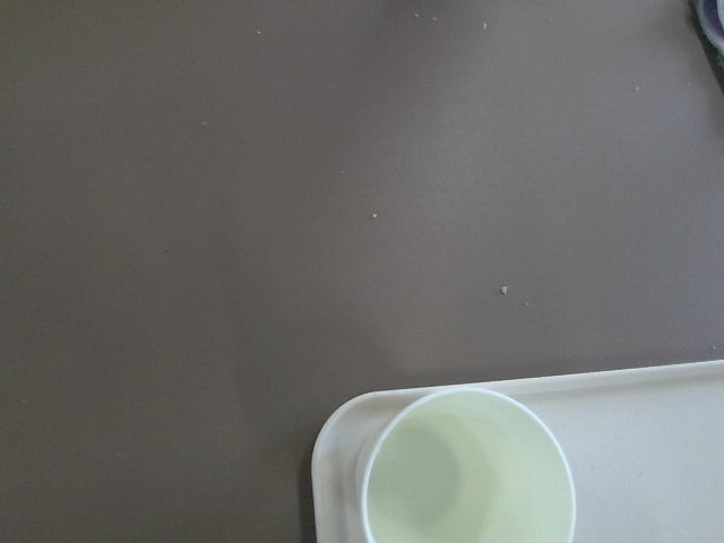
Of the surface at <106, 242> and the surface at <413, 78>, the one in front from the camera's view is the surface at <106, 242>.
